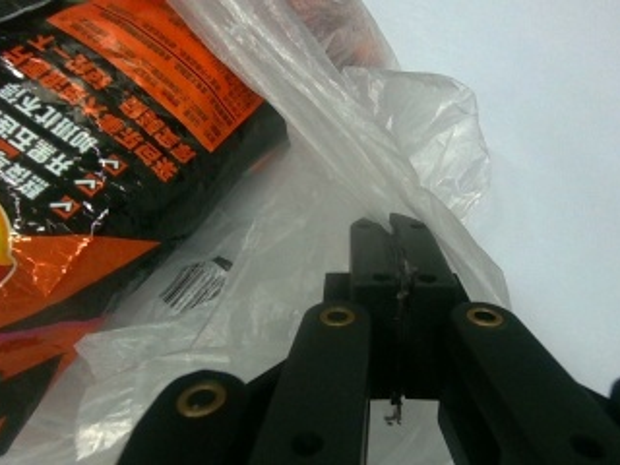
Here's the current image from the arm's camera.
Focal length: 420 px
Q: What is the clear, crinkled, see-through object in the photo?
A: A plastic bag
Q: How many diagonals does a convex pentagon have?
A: A convex pentagon has five diagonals.
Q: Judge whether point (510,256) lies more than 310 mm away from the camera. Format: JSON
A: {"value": false}
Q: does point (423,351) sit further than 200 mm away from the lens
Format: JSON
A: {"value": false}
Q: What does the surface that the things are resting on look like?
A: A plain, pale white surface
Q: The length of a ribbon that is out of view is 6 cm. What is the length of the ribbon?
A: 6 cm
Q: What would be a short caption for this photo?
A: Gripper reaching toward bagged goods
